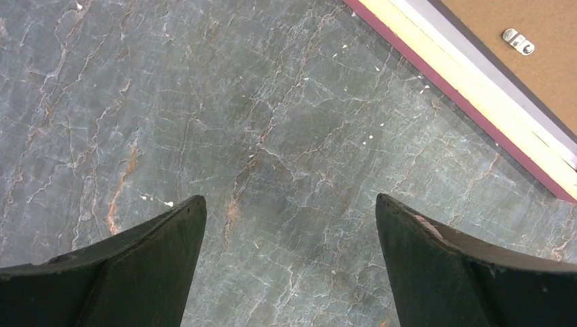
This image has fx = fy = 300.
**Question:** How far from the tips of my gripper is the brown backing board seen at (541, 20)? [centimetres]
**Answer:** 21.4

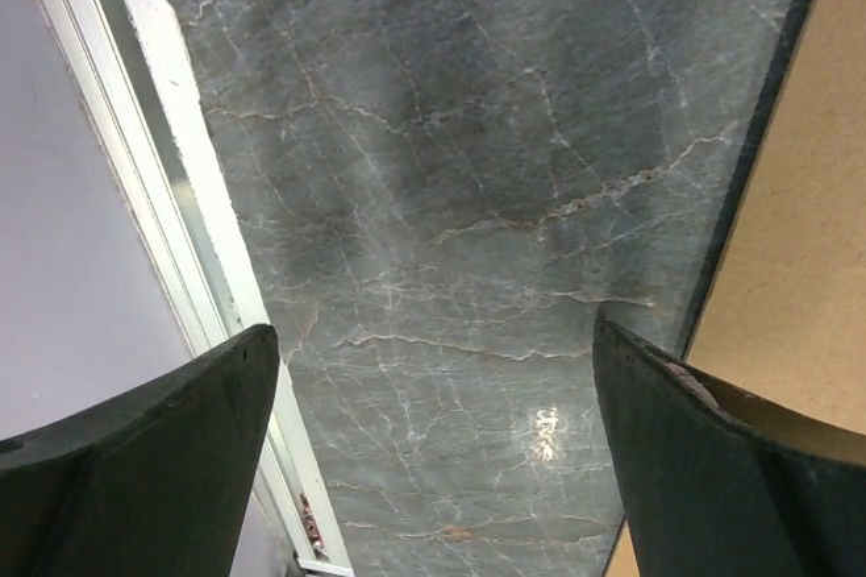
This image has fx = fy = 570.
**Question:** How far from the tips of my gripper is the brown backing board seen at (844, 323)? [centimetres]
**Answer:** 9.9

